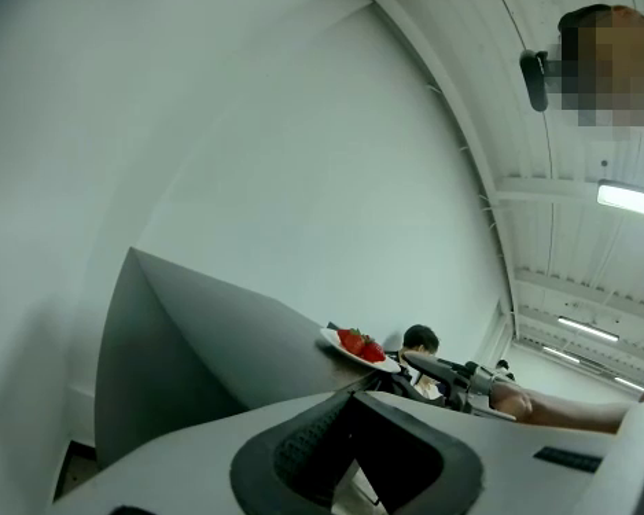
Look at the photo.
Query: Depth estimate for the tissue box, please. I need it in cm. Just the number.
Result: No tissue box in view
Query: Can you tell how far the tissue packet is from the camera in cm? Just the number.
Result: Can't see any tissue packet
